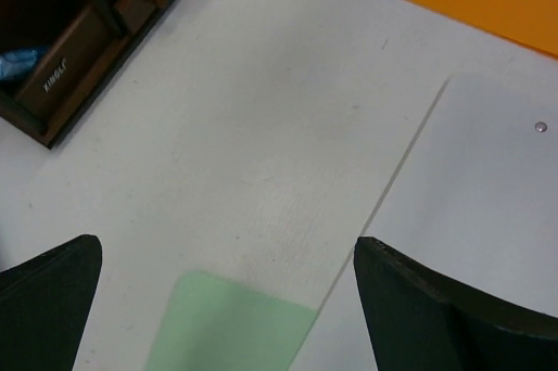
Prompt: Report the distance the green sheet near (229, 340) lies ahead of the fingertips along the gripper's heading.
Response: 1.1 in or so.

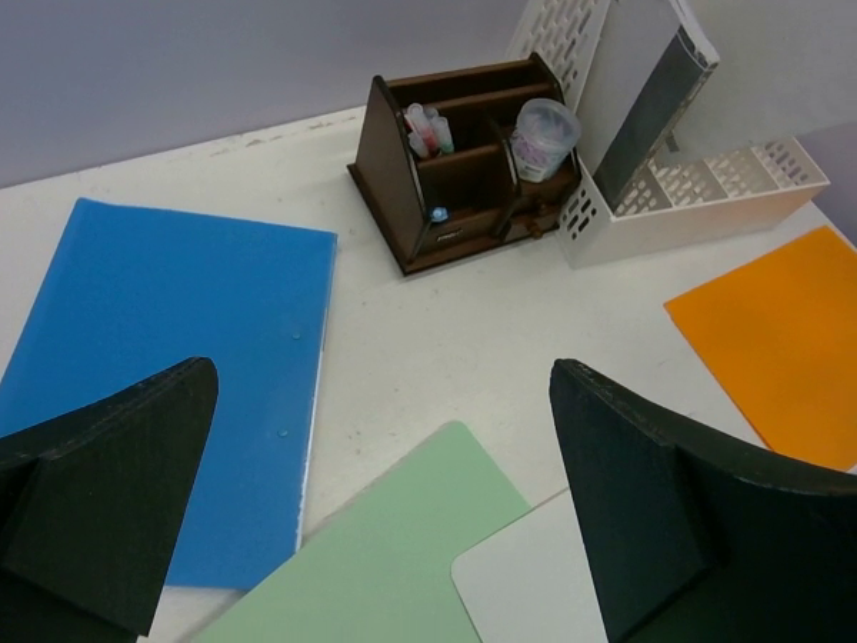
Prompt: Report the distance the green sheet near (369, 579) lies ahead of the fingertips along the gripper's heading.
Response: 0.9 in or so.

